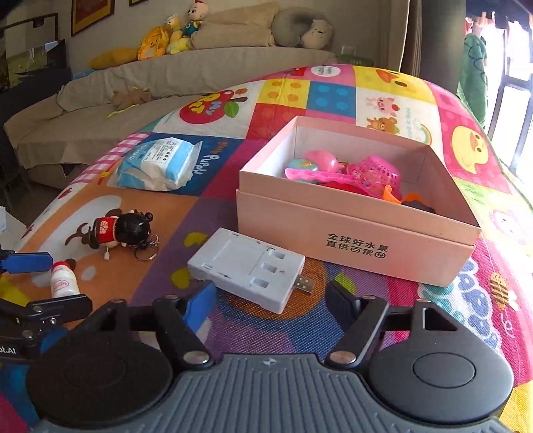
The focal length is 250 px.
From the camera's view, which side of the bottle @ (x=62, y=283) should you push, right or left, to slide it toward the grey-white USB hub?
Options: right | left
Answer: left
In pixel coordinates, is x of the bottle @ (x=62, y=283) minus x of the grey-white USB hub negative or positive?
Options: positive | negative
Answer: negative
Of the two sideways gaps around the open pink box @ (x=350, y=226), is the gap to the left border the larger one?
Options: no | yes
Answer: yes
